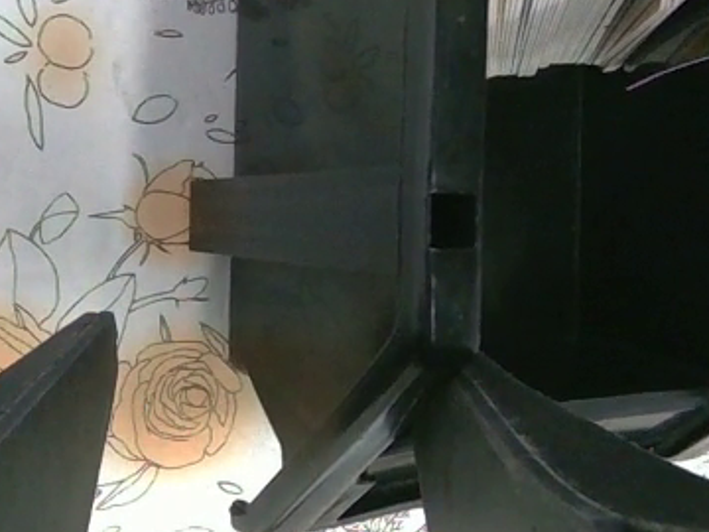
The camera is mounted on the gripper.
Q: How much deeper does the spot at (329, 361) sit in the image than the spot at (402, 152) in millimeters? A rough figure will do. Reply in plain English.
A: The camera's distance to the spot at (329, 361) is greater than its distance to the spot at (402, 152) by 25 mm.
Q: How much deeper does the spot at (327, 91) sit in the image than the spot at (28, 531) in millimeters? A rough figure will do. Reply in plain English.
A: The camera's distance to the spot at (327, 91) is greater than its distance to the spot at (28, 531) by 43 mm.
Q: How much deeper does the spot at (611, 330) sit in the image than the spot at (152, 337) in millimeters? A rough figure will do. Reply in plain English.
A: The camera's distance to the spot at (611, 330) is greater than its distance to the spot at (152, 337) by 52 mm.
Q: From the viewpoint of this shot, is the spot at (361, 231) under 280 mm away? (Y/N)
A: Y
Q: So how far is the spot at (402, 152) from the spot at (28, 531) in millimeters? A rough figure will do. Reply in plain English.
A: Straight-line distance, the spot at (402, 152) to the spot at (28, 531): 65 mm.
Q: Length of the straight line joining the spot at (361, 231) and the spot at (329, 361) in millimeters? A rough figure will do. Reply in plain English.
A: The 3D distance between the spot at (361, 231) and the spot at (329, 361) comes to 26 mm.
Q: Can you measure the spot at (327, 91) to the spot at (611, 330) in millimeters? A rough figure will do. Reply in plain English.
A: A string stretched from the spot at (327, 91) to the spot at (611, 330) would measure 114 mm.
